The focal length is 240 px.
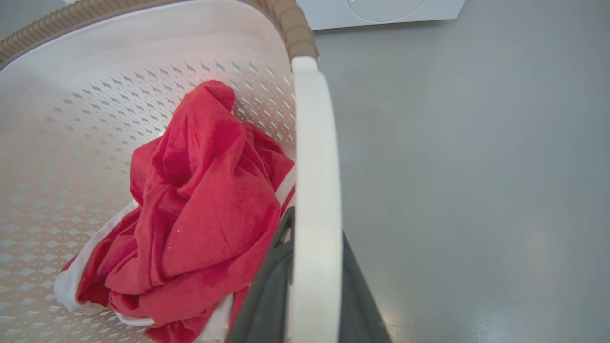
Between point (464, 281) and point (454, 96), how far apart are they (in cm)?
27.5

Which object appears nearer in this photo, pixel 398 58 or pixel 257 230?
pixel 257 230

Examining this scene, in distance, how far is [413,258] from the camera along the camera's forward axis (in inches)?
12.98

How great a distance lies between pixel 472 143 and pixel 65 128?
490mm

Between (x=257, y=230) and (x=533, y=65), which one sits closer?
(x=257, y=230)

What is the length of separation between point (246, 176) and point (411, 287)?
291mm

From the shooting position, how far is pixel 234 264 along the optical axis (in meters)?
0.140

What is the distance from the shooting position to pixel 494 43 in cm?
35.8

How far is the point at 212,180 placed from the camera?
0.138m

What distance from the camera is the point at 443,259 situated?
318mm

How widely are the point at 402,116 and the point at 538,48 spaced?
22.5cm

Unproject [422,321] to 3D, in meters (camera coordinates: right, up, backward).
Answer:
(0.158, -0.177, -0.304)

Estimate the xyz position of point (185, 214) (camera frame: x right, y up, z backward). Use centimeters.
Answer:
(-6.9, -1.5, -13.7)

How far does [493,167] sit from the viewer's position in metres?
0.324

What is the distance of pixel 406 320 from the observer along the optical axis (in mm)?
309

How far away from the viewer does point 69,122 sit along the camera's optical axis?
0.206 m

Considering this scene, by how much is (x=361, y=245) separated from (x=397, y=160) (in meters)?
0.146

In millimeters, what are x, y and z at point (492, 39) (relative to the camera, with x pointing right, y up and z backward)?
(304, 240, -360)

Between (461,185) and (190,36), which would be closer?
(190,36)

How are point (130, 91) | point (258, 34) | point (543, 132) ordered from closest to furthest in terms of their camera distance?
point (258, 34), point (130, 91), point (543, 132)

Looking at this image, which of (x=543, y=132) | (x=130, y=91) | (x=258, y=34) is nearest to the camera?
(x=258, y=34)

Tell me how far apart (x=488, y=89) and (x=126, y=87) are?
1.523 ft

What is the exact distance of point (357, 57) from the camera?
16.90 inches
